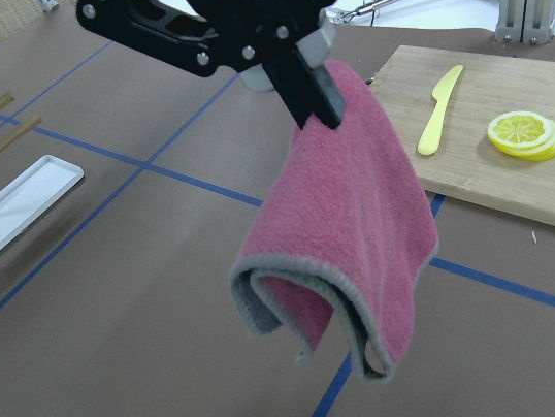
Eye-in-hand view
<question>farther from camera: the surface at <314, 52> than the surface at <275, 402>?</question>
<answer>Nope</answer>
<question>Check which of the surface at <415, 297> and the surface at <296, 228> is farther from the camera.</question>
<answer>surface at <415, 297></answer>
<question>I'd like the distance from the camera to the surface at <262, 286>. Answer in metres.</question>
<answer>0.191</answer>
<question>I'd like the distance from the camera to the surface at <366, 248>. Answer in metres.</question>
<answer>0.207</answer>
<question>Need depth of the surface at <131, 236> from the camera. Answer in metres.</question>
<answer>0.586</answer>
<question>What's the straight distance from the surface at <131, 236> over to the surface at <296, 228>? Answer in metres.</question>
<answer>0.447</answer>
